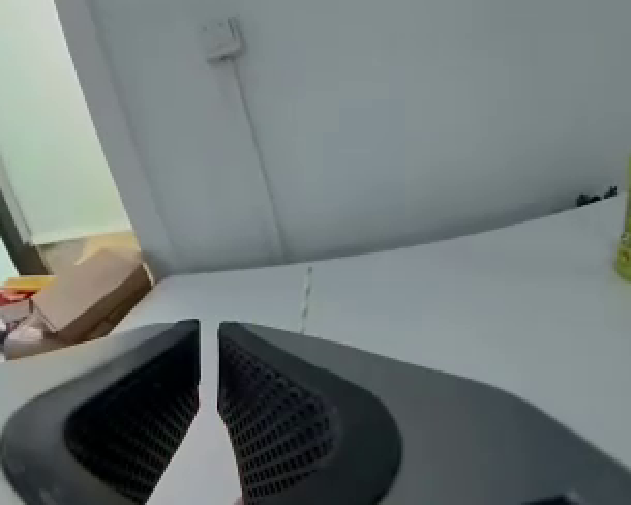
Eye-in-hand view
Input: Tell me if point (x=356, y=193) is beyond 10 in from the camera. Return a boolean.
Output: True
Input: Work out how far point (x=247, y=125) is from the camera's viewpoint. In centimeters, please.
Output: About 61.7 cm.
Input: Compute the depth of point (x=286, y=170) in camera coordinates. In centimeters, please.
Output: Its depth is about 67.7 cm.
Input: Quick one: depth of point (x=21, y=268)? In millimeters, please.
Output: 1102 mm.
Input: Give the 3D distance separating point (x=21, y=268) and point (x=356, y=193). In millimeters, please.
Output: 1540 mm
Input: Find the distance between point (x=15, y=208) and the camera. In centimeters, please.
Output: That's 99.8 cm.
